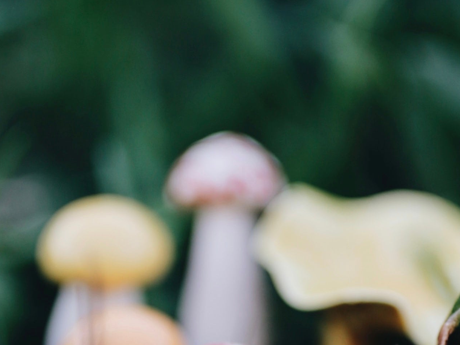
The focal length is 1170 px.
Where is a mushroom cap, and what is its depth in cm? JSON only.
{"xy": [382, 254], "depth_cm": 12.0}
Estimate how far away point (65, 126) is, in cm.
15.6
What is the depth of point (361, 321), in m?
0.117
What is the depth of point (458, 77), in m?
0.143
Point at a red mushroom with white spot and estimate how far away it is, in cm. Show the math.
Pixel: (223, 237)
Edge pixels: (223, 131), (225, 340)
Apparent size = √((225 − 223)² + (340 − 131)²) = 209 px
True size ≈ 2.2 cm
Depth = focal length × true size ÷ apparent size = 1170 × 2.2 ÷ 209 = 12.3 cm
